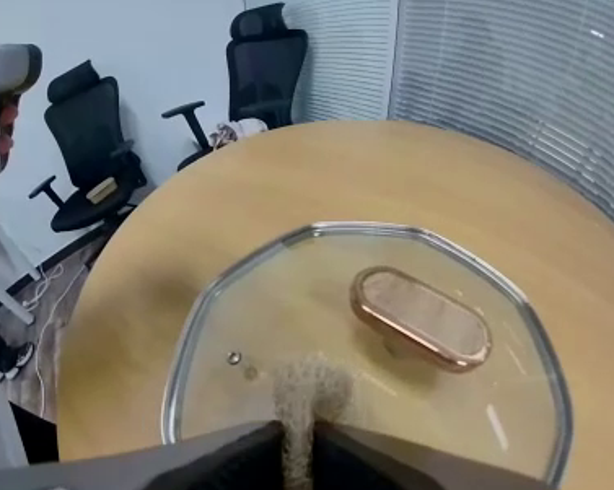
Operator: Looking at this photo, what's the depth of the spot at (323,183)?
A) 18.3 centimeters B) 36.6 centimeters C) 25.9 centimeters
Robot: B
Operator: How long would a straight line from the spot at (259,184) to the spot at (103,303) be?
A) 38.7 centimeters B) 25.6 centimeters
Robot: B
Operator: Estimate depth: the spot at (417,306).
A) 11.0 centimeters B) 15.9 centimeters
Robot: A
